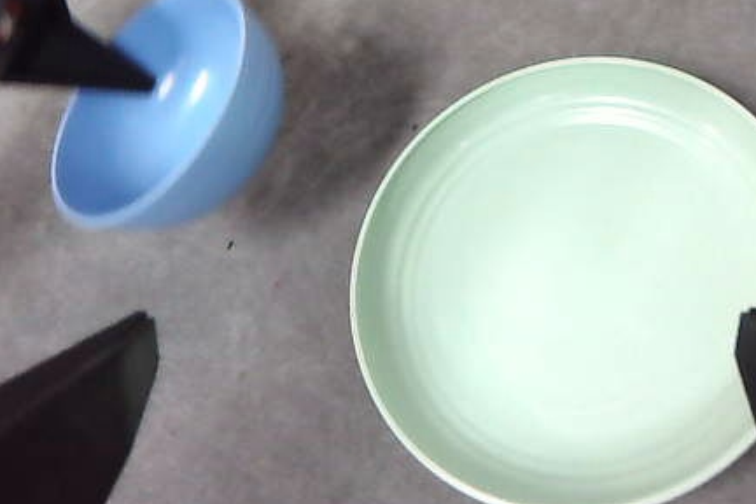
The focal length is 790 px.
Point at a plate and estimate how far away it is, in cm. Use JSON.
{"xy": [587, 280], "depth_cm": 34.6}
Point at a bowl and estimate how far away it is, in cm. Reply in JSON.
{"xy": [172, 104], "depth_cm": 44.7}
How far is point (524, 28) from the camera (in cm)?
42.4
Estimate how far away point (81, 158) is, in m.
0.419
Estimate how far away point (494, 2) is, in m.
0.440
